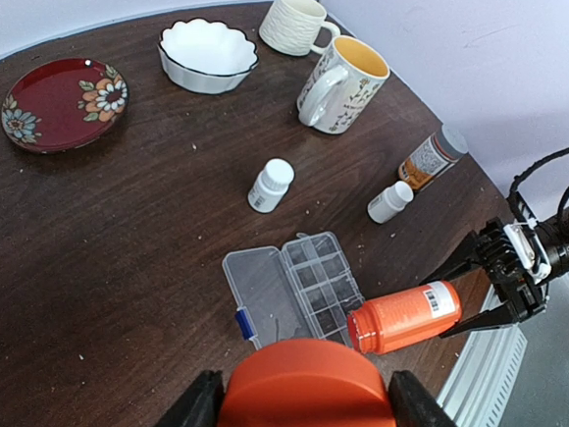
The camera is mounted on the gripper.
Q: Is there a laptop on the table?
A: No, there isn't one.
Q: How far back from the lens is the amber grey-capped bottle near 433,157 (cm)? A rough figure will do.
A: 42 cm
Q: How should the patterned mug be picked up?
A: Grip its handle and keep it upright.
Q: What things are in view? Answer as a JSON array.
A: ["red floral plate", "white bowl", "two mugs", "two small white bottles", "jar with a grey lid", "clear compartment box", "orange bottle", "orange object at the bottom edge", "robot gripper", "dark wooden table"]
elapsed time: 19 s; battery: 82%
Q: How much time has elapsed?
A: The elapsed time is 19 s.
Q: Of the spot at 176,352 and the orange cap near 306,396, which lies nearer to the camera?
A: the orange cap near 306,396
